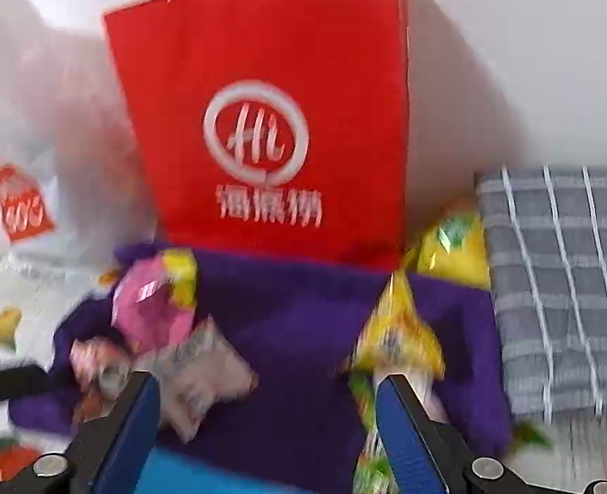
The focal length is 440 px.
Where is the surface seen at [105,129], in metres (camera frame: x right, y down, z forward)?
(-0.194, -0.119, 0.389)

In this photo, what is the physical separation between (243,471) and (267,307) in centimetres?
15.6

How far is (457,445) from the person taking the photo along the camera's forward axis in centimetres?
8.1

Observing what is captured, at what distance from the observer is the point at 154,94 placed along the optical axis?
0.32 meters

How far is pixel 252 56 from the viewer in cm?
28.6

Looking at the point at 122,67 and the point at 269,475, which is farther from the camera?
the point at 122,67

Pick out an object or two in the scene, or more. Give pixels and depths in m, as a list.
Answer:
- white packet (203, 376): 0.301 m
- yellow packet (397, 333): 0.279 m
- purple cloth (295, 326): 0.366 m
- red paper bag (267, 121): 0.315 m
- pink packet (154, 305): 0.320 m

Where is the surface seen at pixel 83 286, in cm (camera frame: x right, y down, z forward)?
(-24.1, 4.2, 43.3)

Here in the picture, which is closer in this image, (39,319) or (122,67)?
(122,67)

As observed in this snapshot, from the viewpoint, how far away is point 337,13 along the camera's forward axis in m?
0.26

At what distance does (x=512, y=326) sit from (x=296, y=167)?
206mm

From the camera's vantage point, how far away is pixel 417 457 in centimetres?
8.1

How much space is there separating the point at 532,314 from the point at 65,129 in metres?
0.42

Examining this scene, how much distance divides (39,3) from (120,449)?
0.52 meters

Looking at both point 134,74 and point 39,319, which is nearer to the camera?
point 134,74

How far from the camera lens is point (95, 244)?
1.342ft

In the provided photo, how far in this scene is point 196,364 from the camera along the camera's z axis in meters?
0.31

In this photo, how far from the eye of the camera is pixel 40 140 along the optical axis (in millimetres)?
330
